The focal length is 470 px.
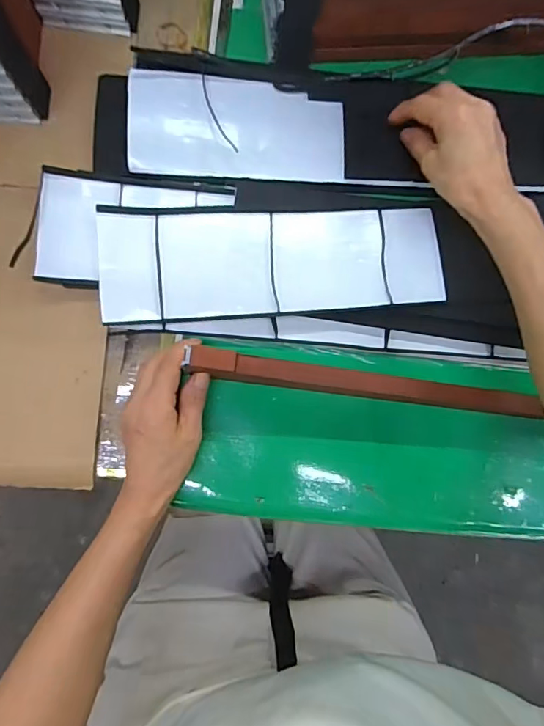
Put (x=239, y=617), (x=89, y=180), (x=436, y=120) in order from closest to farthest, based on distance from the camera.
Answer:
(x=436, y=120) → (x=89, y=180) → (x=239, y=617)

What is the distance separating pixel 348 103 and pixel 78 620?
476 mm

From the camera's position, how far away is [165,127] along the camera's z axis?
1.385 ft

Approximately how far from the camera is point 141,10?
0.46 m

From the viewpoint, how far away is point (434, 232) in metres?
0.42

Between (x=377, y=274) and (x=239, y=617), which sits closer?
(x=377, y=274)

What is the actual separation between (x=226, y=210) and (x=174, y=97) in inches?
4.57

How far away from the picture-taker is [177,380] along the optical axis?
1.189ft

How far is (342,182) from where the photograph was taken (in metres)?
0.43

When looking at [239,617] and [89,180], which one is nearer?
[89,180]

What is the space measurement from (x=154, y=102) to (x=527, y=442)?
45.7 cm

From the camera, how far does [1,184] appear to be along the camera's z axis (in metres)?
0.42

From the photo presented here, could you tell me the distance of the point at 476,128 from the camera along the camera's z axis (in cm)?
34.6

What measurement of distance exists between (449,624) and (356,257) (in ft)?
3.20

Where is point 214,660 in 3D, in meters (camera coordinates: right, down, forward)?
(-0.059, 0.305, 0.483)

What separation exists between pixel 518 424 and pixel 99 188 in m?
0.43

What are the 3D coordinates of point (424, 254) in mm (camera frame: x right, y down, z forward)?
(137, -97, 421)

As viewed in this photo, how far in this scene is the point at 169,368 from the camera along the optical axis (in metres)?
0.36

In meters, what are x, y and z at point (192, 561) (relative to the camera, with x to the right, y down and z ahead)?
(-0.093, 0.233, 0.552)

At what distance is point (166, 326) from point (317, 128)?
230mm

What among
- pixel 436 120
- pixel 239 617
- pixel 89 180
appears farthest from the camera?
pixel 239 617

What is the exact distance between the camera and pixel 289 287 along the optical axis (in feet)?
1.33

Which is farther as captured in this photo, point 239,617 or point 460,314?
point 239,617
